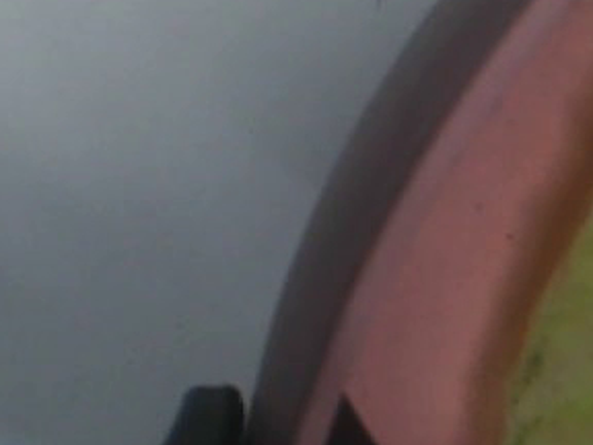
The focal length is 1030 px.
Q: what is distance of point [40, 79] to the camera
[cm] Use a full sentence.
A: Point [40, 79] sits 25 cm from the camera.
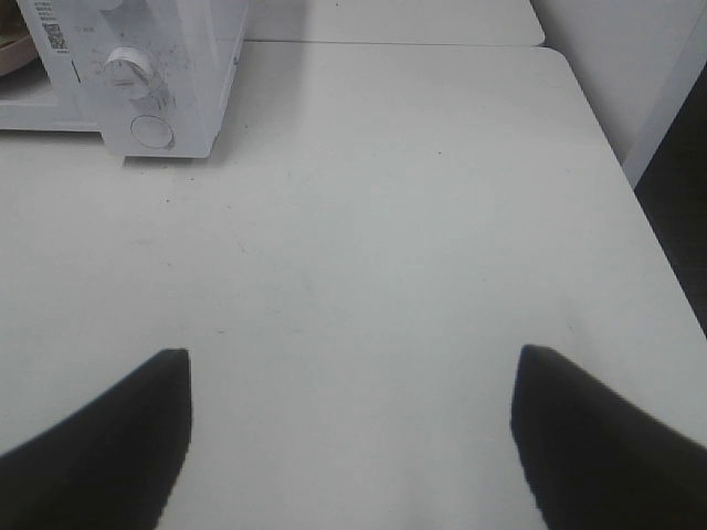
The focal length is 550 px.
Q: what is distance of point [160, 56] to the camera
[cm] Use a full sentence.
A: Point [160, 56] sits 44 cm from the camera.
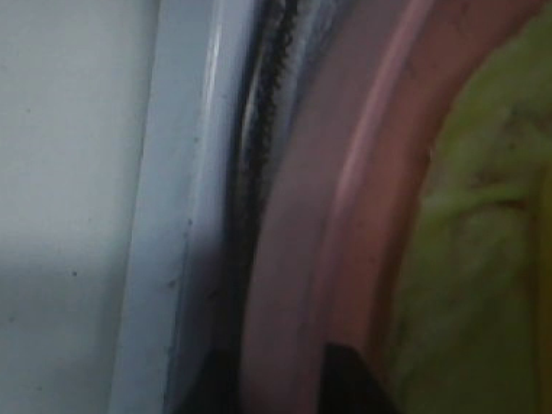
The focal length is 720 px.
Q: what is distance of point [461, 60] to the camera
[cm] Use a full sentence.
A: Point [461, 60] sits 14 cm from the camera.
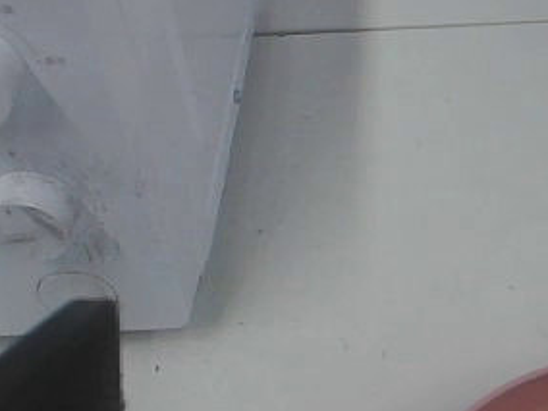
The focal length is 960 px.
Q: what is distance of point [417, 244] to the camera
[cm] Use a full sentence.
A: Point [417, 244] sits 51 cm from the camera.
